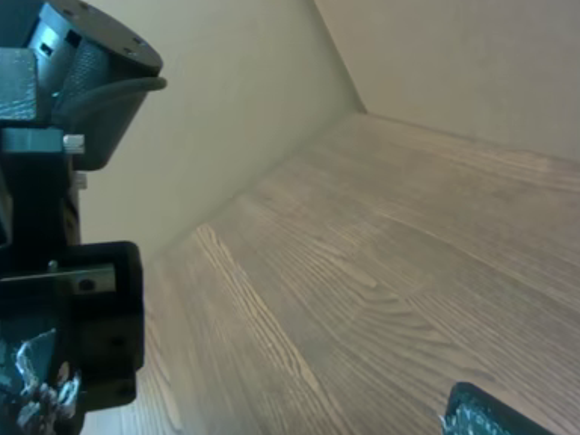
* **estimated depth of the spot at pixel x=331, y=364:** 52.3 cm
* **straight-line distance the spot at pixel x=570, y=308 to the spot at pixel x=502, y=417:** 41.9 cm
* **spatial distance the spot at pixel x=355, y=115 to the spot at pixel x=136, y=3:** 46.6 cm
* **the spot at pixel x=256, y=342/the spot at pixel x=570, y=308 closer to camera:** the spot at pixel x=570, y=308
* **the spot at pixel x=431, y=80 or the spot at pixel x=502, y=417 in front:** the spot at pixel x=502, y=417
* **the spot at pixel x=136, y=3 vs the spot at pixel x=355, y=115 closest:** the spot at pixel x=136, y=3
